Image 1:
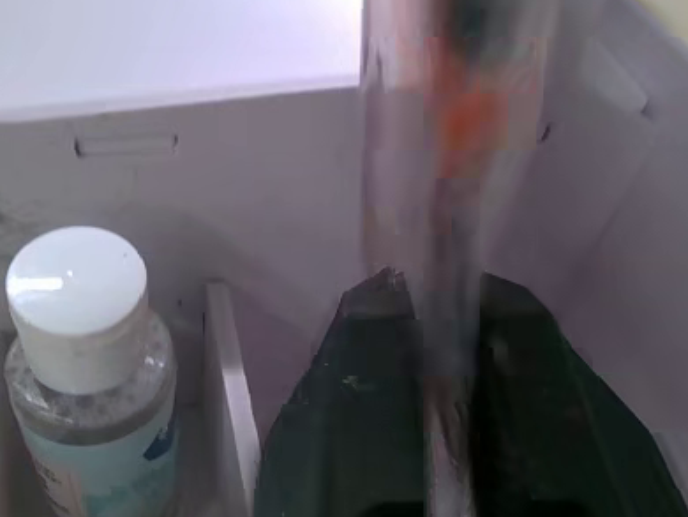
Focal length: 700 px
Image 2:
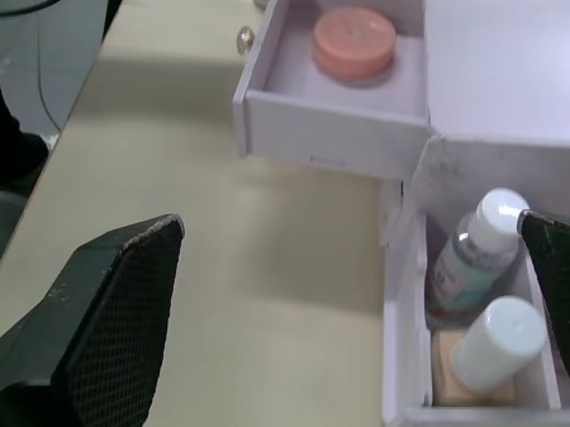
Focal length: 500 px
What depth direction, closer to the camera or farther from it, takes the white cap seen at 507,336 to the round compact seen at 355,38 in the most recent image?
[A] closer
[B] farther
B
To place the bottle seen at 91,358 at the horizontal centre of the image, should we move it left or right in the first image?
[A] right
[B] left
A
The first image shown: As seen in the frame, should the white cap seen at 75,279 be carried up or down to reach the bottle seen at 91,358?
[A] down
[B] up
A
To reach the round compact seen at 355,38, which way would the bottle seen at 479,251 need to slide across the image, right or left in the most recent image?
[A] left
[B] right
A
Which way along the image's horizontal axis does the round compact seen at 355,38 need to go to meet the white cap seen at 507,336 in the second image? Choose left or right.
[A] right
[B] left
A
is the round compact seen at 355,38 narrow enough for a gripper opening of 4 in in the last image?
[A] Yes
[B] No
A
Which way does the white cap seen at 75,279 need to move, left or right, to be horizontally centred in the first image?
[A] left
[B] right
B
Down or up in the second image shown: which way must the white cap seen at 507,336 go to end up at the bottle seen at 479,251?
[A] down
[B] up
B
